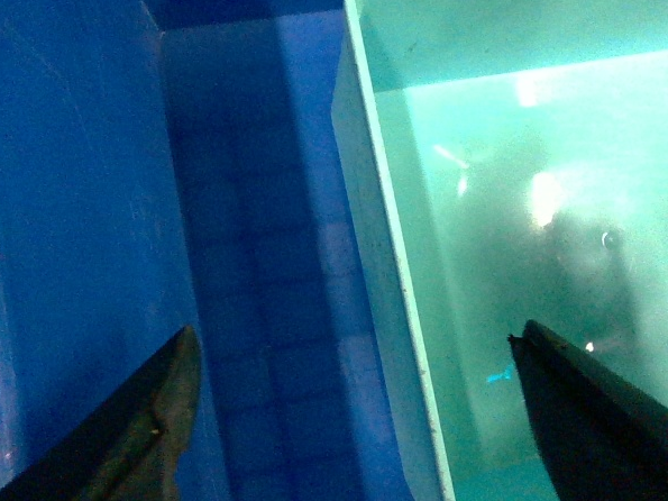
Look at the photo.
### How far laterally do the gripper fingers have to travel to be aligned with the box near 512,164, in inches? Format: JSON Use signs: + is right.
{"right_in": 4.1}

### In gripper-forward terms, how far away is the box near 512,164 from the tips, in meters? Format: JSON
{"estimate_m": 0.172}

